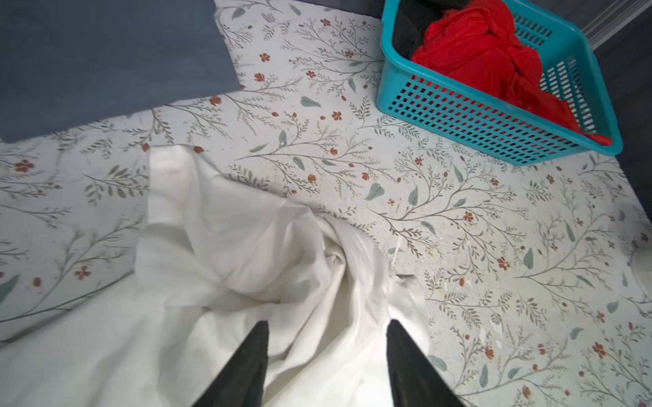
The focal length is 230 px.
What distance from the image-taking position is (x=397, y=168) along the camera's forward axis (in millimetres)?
342

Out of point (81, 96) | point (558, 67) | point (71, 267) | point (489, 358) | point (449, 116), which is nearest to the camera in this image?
point (71, 267)

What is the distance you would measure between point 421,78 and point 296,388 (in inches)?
13.03

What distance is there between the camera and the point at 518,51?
1.258 feet

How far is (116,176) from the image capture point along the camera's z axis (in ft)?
0.83

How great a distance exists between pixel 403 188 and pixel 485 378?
0.23 metres

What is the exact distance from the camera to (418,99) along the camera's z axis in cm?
31.6

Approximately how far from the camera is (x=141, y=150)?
0.27 metres

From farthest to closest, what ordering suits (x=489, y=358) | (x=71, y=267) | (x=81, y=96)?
1. (x=489, y=358)
2. (x=81, y=96)
3. (x=71, y=267)

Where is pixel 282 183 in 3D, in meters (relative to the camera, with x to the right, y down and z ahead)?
(-0.057, -0.024, 0.294)

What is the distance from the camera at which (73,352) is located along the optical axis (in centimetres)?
19.8

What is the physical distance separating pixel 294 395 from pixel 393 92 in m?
0.34

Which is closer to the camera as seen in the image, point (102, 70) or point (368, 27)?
point (102, 70)

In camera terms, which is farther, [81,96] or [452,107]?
[452,107]

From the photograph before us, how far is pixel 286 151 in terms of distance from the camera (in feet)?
1.01

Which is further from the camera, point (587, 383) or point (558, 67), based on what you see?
point (558, 67)

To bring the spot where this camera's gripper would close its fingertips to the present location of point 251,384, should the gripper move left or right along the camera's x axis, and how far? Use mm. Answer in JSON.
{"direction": "left", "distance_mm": 24}

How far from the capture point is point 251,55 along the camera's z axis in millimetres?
351

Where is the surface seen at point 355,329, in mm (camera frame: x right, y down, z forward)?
(23, 93, 180)

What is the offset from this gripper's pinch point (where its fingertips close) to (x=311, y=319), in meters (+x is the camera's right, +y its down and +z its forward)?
(-0.011, 0.036, 0.088)

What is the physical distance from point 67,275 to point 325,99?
35.4 cm

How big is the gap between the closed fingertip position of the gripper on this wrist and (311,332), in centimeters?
9.7

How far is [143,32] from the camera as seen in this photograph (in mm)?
288

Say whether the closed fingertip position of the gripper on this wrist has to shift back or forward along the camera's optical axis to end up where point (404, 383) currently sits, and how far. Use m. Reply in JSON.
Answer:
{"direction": "back", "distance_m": 0.019}

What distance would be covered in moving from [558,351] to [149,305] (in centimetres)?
49.2

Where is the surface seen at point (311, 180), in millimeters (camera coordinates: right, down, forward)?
(-19, -29, 304)

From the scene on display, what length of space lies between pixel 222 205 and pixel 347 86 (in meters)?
0.26
